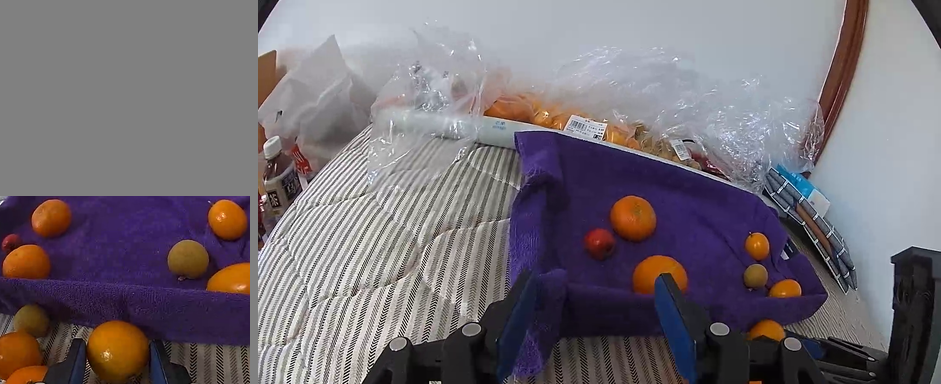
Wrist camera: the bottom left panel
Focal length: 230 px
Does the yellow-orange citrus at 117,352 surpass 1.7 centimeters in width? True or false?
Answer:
true
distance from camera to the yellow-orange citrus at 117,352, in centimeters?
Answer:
10.6
